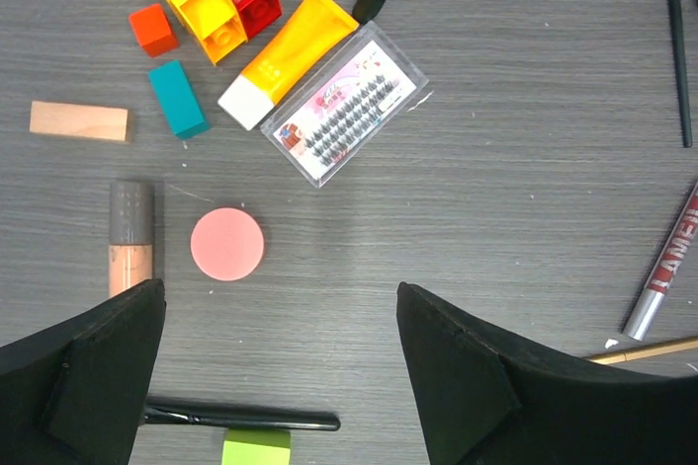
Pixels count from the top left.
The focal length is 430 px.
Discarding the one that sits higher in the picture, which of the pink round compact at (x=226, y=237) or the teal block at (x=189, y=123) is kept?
The pink round compact.
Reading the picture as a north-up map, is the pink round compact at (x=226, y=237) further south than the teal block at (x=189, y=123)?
Yes.
